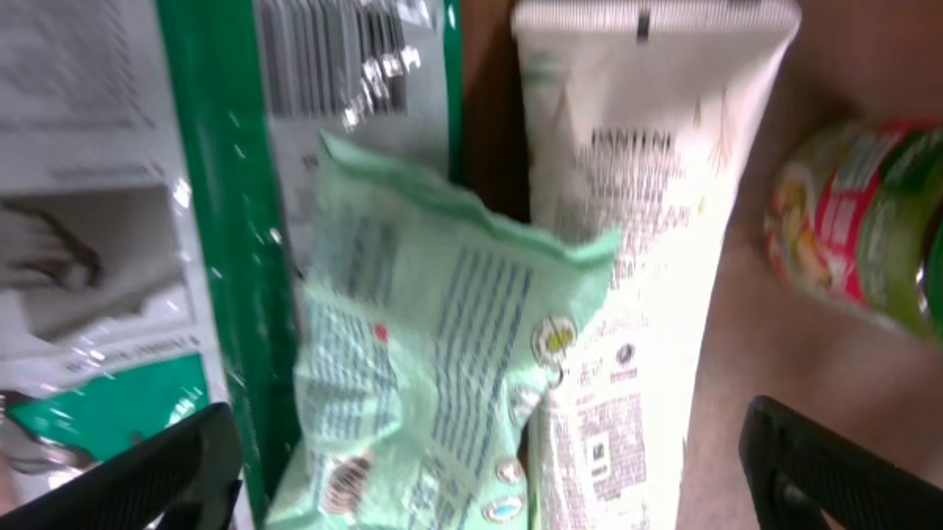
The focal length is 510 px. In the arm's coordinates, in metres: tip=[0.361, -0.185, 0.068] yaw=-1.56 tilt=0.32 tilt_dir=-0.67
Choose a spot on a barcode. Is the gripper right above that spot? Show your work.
Barcode: pixel (330, 29)
Where the gripper would land: (465, 362)
Gap right in the image ≈ -0.031 m
Gap up in the image ≈ 0.081 m
Image right, in the arm's axes = (cos(yaw), sin(yaw)) = (cos(-1.56), sin(-1.56)) = (0.011, -1.000)
Image up, in the arm's axes = (-sin(yaw), cos(yaw)) = (1.000, 0.011)
Move = gap right × image right + gap up × image up = -0.031 × (0.011, -1.000) + 0.081 × (1.000, 0.011) = (0.081, 0.032) m
New position = tip + move = (0.361, -0.185) + (0.081, 0.032) = (0.442, -0.153) m
Length of the move = √(0.081² + 0.032²) = 0.087 m
Lined up (within 0.02 m)? 0.087 ≥ 0.02, so no
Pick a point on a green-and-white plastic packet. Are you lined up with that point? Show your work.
Green-and-white plastic packet: pixel (452, 292)
Where the gripper would land: (465, 362)
Gap right in the image ≈ -0.003 m
Gap up in the image ≈ 0.017 m
Image right, in the arm's axes = (cos(yaw), sin(yaw)) = (cos(-1.56), sin(-1.56)) = (0.011, -1.000)
Image up, in the arm's axes = (-sin(yaw), cos(yaw)) = (1.000, 0.011)
Move = gap right × image right + gap up × image up = -0.003 × (0.011, -1.000) + 0.017 × (1.000, 0.011) = (0.017, 0.003) m
New position = tip + move = (0.361, -0.185) + (0.017, 0.003) = (0.378, -0.182) m
Length of the move = √(0.017² + 0.003²) = 0.017 m
Lined up (within 0.02 m)? 0.017 < 0.02, so yes
